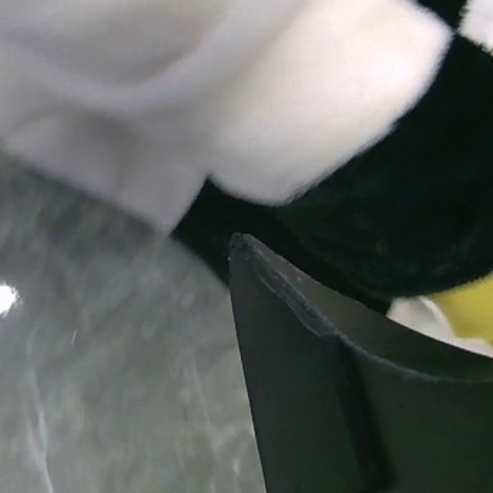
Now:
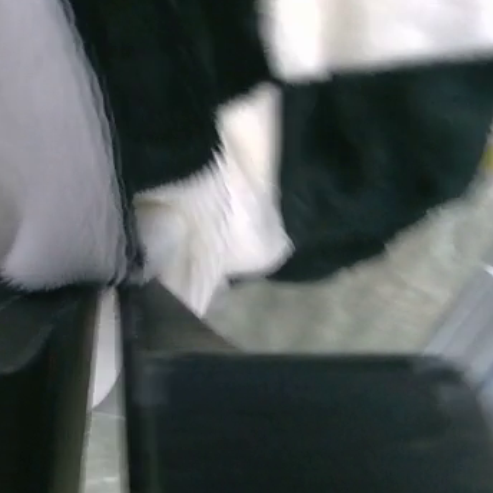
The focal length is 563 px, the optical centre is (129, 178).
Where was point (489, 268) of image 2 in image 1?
out of view
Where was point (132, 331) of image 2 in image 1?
on the gripper
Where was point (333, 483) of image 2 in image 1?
on the gripper
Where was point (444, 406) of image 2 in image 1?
on the gripper
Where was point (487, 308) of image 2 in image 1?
out of view
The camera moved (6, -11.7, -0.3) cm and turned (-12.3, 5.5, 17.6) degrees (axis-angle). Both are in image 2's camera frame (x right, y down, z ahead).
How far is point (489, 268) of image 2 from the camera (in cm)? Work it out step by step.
Match in image 1: out of view, so can't triangulate
Depth ≈ 32.8 cm
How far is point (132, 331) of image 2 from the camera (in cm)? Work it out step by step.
Match in image 1: it moves with the camera, so can't triangulate
Depth ≈ 8.3 cm
